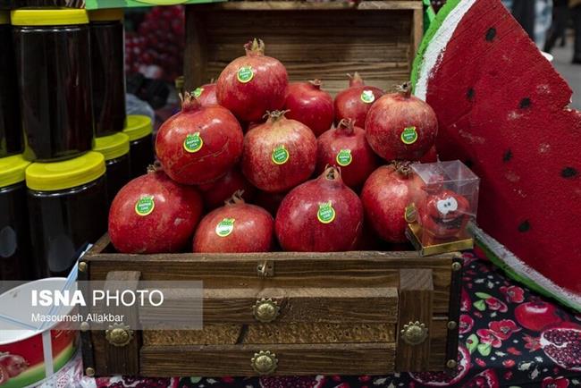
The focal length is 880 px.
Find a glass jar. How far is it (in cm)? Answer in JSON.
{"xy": [54, 81], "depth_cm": 98.8}
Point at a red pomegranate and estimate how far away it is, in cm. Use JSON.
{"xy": [154, 215], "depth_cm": 89.9}
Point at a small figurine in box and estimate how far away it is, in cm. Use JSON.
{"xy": [442, 207], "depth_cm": 88.3}
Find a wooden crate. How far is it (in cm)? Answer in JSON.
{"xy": [307, 319], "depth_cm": 86.5}
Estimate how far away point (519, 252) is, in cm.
103.4
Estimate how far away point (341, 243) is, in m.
0.894
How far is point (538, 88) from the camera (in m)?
0.960
